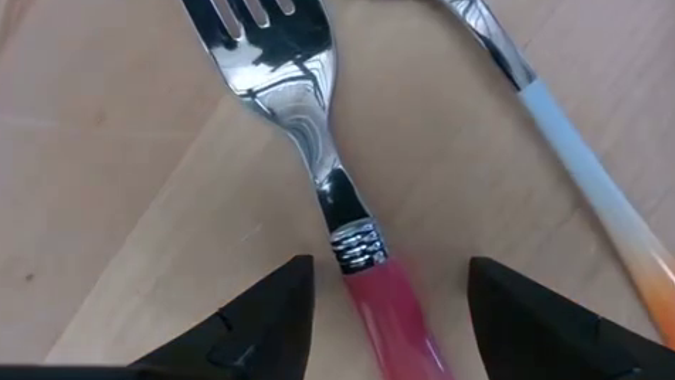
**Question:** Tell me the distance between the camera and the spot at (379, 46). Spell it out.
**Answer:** ten centimetres

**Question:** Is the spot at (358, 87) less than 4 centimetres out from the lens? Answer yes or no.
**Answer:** no

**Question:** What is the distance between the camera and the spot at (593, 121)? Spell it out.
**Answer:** ten centimetres

